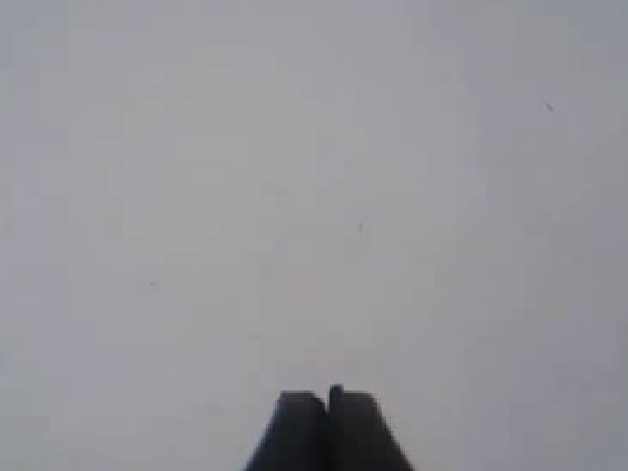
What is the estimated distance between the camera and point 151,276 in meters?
0.33

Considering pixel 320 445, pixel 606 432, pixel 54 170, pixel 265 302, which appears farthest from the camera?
pixel 54 170

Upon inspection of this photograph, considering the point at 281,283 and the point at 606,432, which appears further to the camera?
the point at 281,283

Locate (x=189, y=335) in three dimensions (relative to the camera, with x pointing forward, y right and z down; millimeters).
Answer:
(307, -45, 36)

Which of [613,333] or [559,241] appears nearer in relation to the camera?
[613,333]

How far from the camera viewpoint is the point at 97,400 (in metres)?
0.29

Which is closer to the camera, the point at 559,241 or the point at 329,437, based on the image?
the point at 329,437

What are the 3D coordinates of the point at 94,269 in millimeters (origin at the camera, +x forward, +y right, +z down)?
(336, -87, 13)

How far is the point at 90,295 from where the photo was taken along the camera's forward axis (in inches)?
12.81

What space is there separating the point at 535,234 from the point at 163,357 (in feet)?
0.50

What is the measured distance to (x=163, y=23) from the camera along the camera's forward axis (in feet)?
1.61

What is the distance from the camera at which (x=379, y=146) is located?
38.8 cm

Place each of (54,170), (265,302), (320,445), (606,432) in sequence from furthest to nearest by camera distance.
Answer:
(54,170)
(265,302)
(606,432)
(320,445)

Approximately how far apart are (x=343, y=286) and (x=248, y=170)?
0.09m

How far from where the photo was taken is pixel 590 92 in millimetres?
411

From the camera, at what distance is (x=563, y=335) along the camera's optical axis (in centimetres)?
29.8

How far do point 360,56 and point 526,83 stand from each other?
3.45 inches

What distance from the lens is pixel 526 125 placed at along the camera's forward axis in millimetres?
394

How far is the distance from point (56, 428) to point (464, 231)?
0.558 feet

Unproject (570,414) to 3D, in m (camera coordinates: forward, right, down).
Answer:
(0.273, 0.082, 0.057)

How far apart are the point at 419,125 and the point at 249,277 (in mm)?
124

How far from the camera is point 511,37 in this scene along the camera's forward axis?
0.46 m

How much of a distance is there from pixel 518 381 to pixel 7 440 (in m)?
0.17
